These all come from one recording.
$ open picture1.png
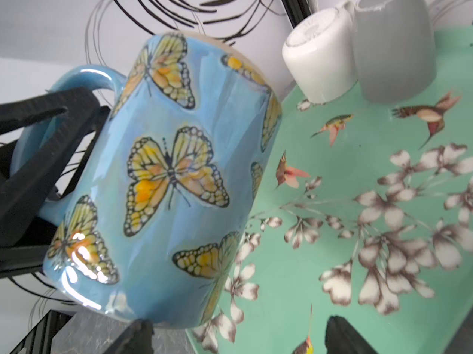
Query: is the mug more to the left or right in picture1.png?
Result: Left.
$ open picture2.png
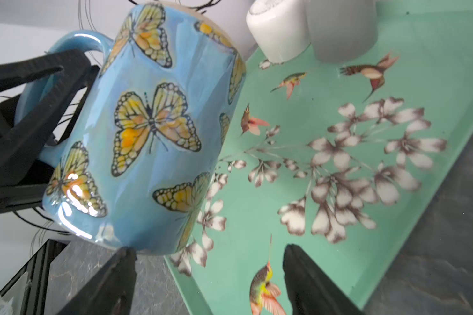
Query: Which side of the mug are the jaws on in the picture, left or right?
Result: Right.
